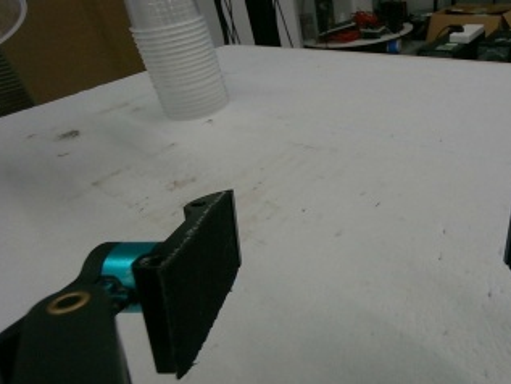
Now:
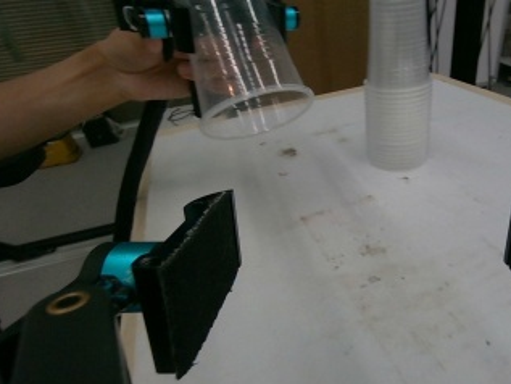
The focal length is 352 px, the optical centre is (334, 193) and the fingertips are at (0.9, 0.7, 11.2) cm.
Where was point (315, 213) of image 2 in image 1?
[109, 175]
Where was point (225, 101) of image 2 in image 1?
out of view
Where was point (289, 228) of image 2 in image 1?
[77, 196]
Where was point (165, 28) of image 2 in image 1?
out of view
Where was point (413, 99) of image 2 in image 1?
[189, 33]
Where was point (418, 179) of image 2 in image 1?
[222, 118]
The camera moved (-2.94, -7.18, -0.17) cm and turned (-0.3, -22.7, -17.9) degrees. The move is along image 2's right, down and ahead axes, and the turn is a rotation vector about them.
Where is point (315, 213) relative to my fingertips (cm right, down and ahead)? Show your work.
In image 1: (109, 175)
Lens distortion: small
Without the rotation = (109, 175) rotated by (0.3, 22.7, 17.9) degrees = (284, 137)
Parallax in y = 137 - 213 = -76 px
Pixels from centre = 137 - 193 = -56 px
Depth = (focal length * move down - pixels from centre * move ahead) / parallax = (352 * (-7.18) - (-56) * (-0.17)) / (-76) = (-2527.36 - 9.52) / (-76) = -2536.88 / (-76) = 33.4 cm
Right of the camera = (x - centre x) * depth / focal length = (315 - 334) * 33.4 / 352 = -1.8 cm
Down from the camera = (y - centre y) * depth / focal length = (213 - 193) * 33.4 / 352 = 1.9 cm
Offset = (right, down, depth) - fingertips = (-1.8, 1.9, 33.4) - (0.9, 0.7, 11.2) = (-2.7, 1.2, 22.2) cm
Between the fingers? no
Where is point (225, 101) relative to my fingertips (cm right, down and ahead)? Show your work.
In image 1: out of view, so can't triangulate
Depth ~ 17.6 cm
Right of the camera = (x - centre x) * depth / focal length = (225 - 334) * 17.6 / 352 = -5.5 cm
Down from the camera = (y - centre y) * depth / focal length = (101 - 193) * 17.6 / 352 = -4.6 cm
Offset = (right, down, depth) - fingertips = (-5.5, -4.6, 17.6) - (0.9, 0.7, 11.2) = (-6.4, -5.3, 6.4) cm
Between the fingers? no
